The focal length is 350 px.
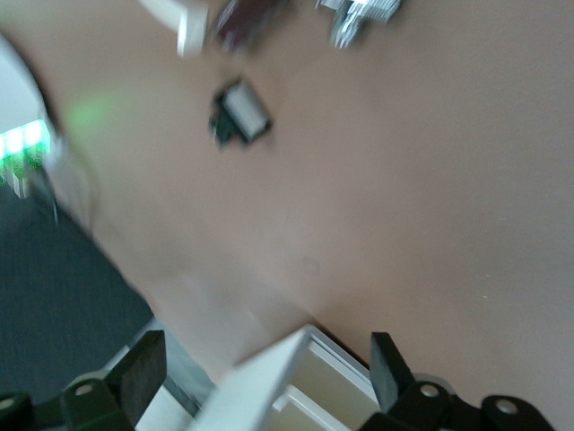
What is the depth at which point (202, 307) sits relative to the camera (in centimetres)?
61.8

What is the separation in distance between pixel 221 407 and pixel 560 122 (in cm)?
54.7

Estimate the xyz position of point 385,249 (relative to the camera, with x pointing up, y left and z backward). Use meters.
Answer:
(-0.028, -0.090, -0.329)

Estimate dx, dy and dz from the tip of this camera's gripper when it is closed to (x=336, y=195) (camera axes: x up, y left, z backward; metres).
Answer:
(0.084, -0.053, -0.156)

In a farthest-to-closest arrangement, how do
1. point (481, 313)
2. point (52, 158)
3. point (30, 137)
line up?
point (52, 158)
point (30, 137)
point (481, 313)

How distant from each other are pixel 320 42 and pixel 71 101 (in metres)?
0.367

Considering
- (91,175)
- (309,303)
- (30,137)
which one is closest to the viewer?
(309,303)

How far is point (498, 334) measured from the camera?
32.1cm

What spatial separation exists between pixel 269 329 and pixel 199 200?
0.238 metres

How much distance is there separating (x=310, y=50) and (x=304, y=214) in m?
0.156

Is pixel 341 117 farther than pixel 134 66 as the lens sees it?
No

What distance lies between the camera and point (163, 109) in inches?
14.55

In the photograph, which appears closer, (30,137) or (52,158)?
(30,137)

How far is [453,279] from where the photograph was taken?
0.310 metres

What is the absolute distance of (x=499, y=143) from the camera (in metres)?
0.227

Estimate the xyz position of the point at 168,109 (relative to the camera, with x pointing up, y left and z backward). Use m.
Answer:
(0.116, 0.129, -0.366)

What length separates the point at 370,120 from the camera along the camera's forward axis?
262 millimetres

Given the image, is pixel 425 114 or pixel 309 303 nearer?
pixel 425 114

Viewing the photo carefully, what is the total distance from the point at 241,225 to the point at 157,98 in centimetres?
16.8

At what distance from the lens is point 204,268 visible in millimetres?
531

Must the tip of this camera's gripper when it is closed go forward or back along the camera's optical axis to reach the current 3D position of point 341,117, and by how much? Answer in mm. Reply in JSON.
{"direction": "forward", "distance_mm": 108}

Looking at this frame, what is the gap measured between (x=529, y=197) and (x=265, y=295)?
344 mm

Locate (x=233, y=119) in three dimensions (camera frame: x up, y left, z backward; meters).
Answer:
(0.083, 0.047, -0.291)

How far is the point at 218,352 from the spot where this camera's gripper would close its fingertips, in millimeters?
596

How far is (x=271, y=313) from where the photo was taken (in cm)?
50.9

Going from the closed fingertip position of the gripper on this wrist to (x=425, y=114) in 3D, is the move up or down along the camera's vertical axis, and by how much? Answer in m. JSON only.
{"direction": "up", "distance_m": 0.135}

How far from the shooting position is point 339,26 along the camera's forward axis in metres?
0.219
